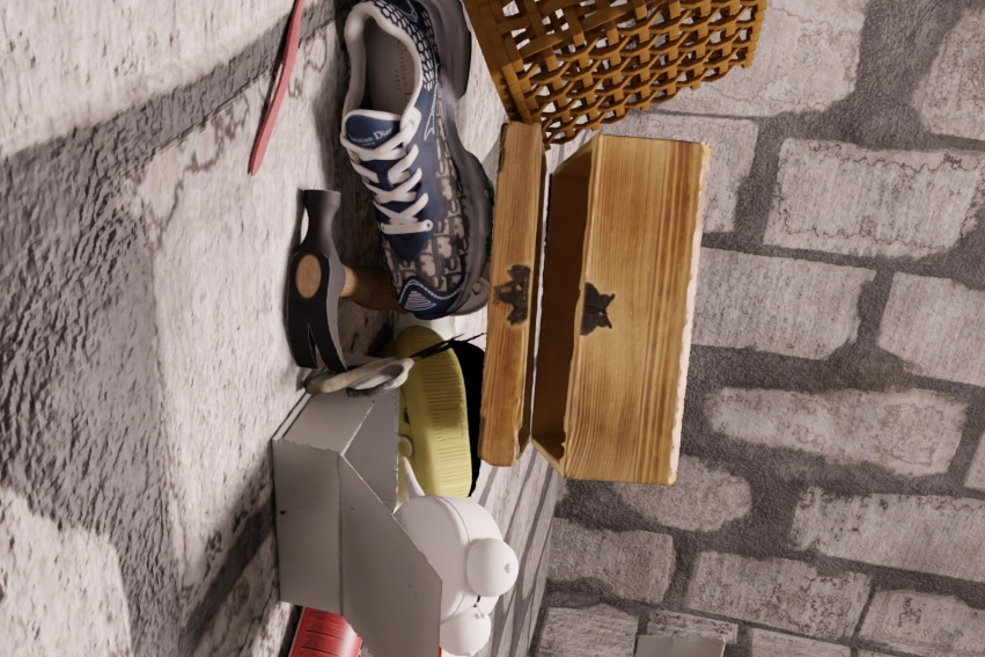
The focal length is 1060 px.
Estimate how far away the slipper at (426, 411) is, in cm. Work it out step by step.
Opposite edges: (424, 326), (443, 496)
True size across the view ≈ 17.5 cm
Size in pixels = √((443 - 424)² + (496 - 326)²) = 171 px
Depth = focal length · true size / size in pixels = 1060 · 17.5 / 171 = 108.5 cm
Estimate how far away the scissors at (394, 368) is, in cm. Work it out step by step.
Opposite edges: (306, 391), (477, 346)
True size across the view ≈ 14.4 cm
Size in pixels = √((477 - 306)² + (391 - 346)²) = 177 px
Depth = focal length · true size / size in pixels = 1060 · 14.4 / 177 = 86.2 cm
